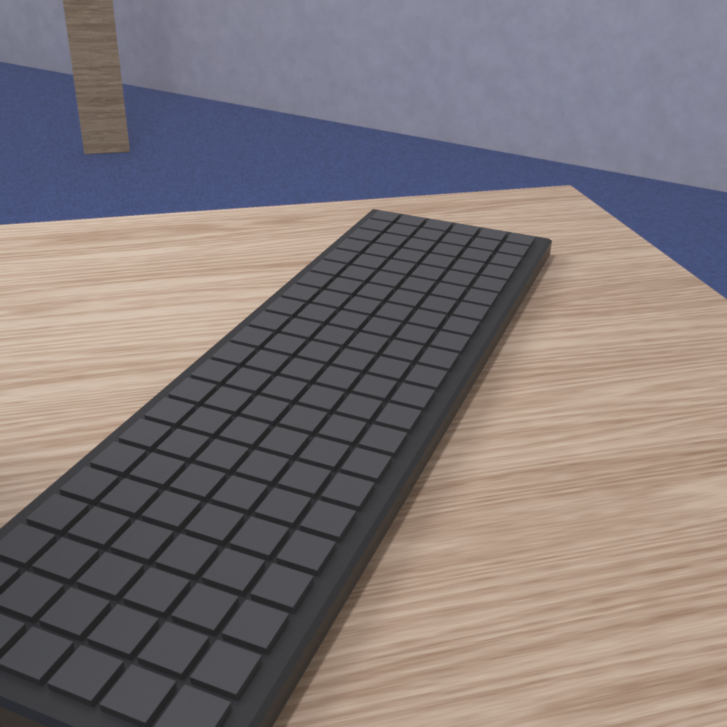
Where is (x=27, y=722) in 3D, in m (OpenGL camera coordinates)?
(-0.100, -0.106, -0.261)

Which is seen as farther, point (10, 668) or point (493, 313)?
point (493, 313)

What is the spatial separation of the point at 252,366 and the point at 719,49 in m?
2.745

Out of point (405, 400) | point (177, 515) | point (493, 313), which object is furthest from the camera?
point (493, 313)

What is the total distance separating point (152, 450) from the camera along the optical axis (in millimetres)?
372

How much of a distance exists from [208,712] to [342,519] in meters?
0.094

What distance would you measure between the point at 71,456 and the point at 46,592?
103 mm

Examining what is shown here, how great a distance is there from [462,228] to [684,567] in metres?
0.307

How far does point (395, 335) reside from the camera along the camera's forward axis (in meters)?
0.464

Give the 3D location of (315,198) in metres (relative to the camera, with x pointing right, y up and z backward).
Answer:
(-0.149, 0.515, -2.753)

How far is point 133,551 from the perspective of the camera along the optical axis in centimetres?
31.5

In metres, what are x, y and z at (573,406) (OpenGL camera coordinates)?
(0.103, -0.021, -0.434)

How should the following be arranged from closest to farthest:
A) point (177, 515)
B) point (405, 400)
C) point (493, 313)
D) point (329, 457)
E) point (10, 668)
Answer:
point (10, 668) < point (177, 515) < point (329, 457) < point (405, 400) < point (493, 313)

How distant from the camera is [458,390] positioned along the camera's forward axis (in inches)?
16.55

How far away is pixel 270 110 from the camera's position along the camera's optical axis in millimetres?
3653

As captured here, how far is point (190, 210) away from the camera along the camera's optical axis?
2642 millimetres

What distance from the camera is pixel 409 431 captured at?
0.386 metres

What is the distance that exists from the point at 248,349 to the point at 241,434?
74 millimetres

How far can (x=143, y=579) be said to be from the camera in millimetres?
303

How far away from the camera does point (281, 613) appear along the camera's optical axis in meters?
0.291

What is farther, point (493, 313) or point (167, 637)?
point (493, 313)

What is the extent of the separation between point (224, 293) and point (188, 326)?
4.6cm

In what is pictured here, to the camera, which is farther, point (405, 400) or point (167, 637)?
point (405, 400)
